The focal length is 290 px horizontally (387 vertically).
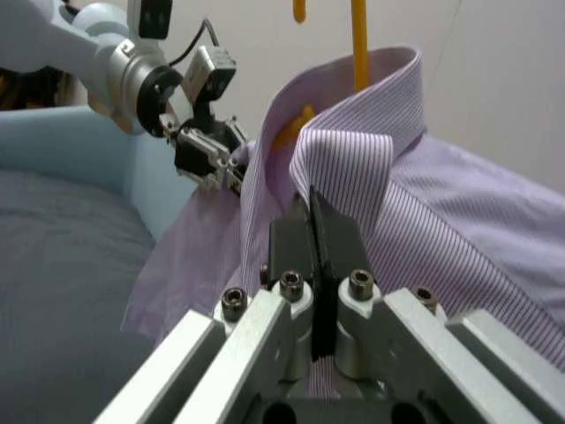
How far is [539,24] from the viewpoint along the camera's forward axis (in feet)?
1.736

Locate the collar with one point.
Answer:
(371, 87)

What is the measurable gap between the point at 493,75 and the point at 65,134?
4.939ft

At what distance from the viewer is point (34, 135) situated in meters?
1.165

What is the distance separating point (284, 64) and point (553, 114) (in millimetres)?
643

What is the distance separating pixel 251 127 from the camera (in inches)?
37.44

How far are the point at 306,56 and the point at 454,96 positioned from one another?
0.405 m

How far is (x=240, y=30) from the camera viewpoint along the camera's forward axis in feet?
3.365

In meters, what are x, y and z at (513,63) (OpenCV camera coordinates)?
(0.454, -0.218, 0.550)

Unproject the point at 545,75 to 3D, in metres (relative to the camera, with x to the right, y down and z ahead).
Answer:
(0.488, -0.190, 0.521)

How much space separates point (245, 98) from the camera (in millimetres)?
983

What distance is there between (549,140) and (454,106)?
16.7cm

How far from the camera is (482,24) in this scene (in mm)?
583

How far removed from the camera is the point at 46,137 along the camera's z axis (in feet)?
3.897

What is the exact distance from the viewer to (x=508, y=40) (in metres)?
0.556
